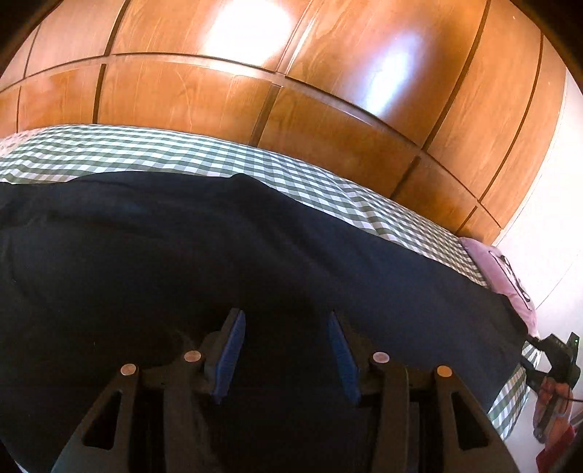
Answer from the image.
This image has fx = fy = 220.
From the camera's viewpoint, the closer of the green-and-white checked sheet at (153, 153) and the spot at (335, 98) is the green-and-white checked sheet at (153, 153).
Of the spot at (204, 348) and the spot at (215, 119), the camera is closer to the spot at (204, 348).
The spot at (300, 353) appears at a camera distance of 12.4 centimetres.
